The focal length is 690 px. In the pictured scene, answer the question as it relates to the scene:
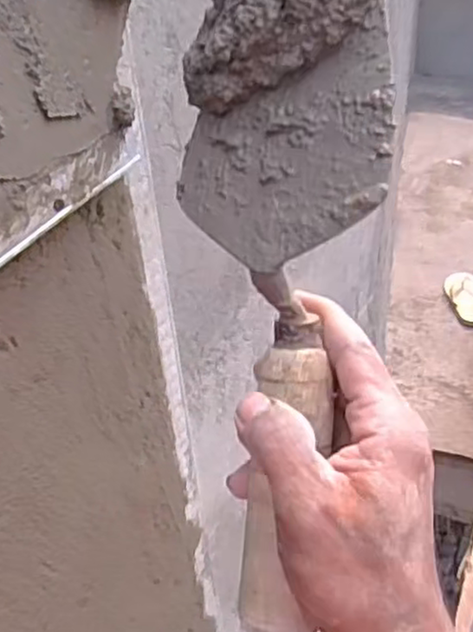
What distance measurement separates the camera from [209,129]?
283 millimetres

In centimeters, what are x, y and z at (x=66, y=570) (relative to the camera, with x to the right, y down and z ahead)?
(-12.5, 18.7, 51.0)

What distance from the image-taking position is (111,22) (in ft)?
1.330

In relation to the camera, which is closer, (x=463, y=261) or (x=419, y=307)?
(x=419, y=307)

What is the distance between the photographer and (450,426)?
1.605 m

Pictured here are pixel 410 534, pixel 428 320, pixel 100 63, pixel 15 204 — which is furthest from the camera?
pixel 428 320

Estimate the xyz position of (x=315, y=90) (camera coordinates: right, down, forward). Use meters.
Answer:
(0.030, -0.085, 0.261)

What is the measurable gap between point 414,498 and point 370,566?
2.9 centimetres

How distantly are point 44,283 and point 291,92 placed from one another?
0.715ft

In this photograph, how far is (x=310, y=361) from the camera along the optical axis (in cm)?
27.8

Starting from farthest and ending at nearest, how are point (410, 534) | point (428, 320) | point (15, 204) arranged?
point (428, 320), point (15, 204), point (410, 534)

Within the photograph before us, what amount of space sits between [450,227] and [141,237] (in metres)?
1.997

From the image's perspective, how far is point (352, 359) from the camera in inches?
10.75

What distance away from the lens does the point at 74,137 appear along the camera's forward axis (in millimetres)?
389

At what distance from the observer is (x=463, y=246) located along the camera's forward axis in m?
2.219

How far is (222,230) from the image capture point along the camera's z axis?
0.886 ft

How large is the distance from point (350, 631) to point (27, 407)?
0.261 meters

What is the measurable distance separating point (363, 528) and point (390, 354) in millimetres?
1526

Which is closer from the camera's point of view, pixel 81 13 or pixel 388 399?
pixel 388 399

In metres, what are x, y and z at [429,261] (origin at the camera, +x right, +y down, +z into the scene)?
(0.613, -0.173, 2.172)

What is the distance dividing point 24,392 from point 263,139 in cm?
23.9

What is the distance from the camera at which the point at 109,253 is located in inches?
18.78

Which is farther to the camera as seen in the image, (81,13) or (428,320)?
(428,320)
